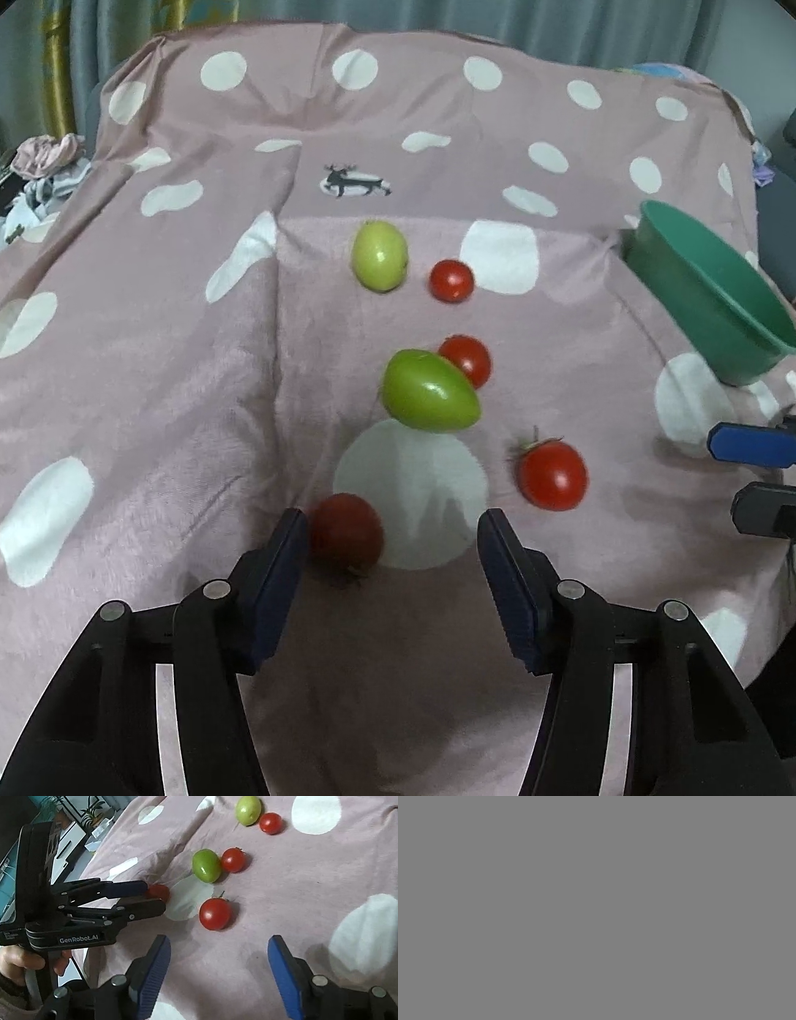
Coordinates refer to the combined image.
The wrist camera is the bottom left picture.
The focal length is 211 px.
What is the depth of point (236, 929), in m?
0.196
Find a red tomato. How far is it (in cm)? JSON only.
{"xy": [216, 914], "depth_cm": 19.0}
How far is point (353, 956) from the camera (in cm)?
12.8
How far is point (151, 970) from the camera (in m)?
0.083
